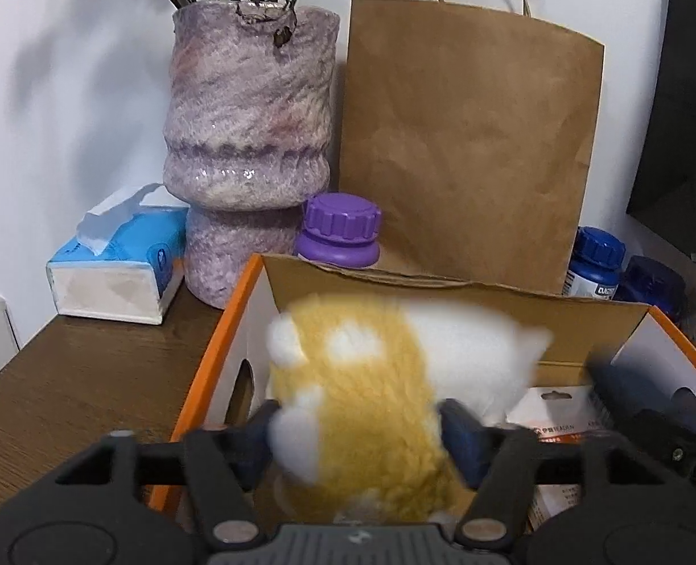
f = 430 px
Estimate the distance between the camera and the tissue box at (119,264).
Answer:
28.3 cm.
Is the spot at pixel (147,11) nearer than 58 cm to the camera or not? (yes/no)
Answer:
Yes.
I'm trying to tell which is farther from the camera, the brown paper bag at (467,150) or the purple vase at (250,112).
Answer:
The brown paper bag.
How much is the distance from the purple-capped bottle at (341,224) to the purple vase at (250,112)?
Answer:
9.7 cm.
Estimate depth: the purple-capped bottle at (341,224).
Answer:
28.3 cm.
